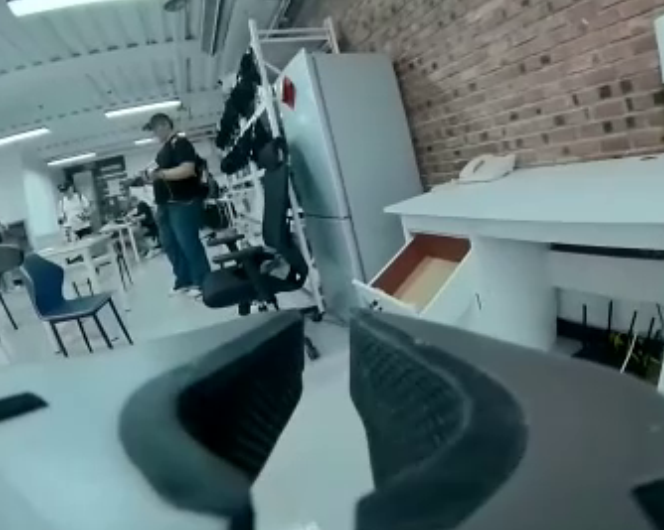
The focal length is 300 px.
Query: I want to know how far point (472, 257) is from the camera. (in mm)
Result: approximately 845 mm
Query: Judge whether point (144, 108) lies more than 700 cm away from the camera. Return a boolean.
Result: false
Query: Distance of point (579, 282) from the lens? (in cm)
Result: approximately 93.6 cm
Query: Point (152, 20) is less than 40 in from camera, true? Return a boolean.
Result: false
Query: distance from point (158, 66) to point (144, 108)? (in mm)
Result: approximately 763 mm
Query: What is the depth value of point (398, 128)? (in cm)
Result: approximately 143.7 cm
